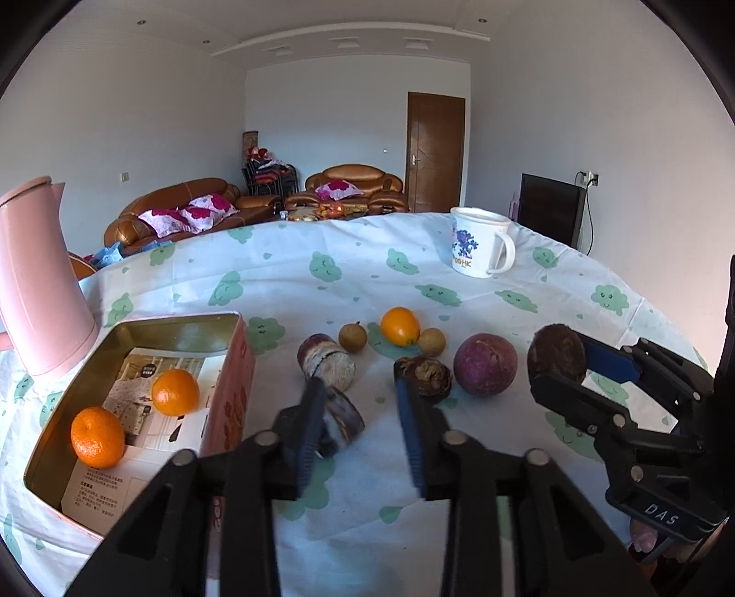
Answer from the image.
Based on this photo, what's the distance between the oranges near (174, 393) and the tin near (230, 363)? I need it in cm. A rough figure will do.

5 cm

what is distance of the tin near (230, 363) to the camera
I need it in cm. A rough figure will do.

17 cm

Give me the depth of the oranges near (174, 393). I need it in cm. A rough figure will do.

16 cm

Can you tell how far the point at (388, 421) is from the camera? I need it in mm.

186 mm

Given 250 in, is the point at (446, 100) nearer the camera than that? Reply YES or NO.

YES

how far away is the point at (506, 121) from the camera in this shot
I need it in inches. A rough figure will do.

86 in

